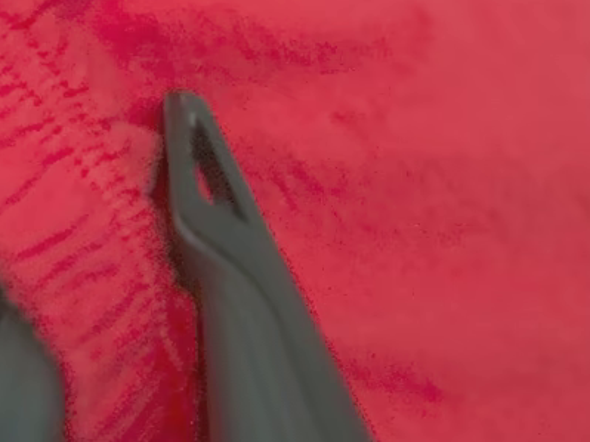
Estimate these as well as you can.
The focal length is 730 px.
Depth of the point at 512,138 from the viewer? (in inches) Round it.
approx. 5 inches
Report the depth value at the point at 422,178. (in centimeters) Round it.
approx. 12 centimeters
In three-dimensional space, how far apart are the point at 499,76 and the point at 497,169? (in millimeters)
approx. 18 millimeters
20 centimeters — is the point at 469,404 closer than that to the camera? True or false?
true
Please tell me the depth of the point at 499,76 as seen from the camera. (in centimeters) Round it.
approx. 14 centimeters
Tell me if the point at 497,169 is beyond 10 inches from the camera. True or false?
false
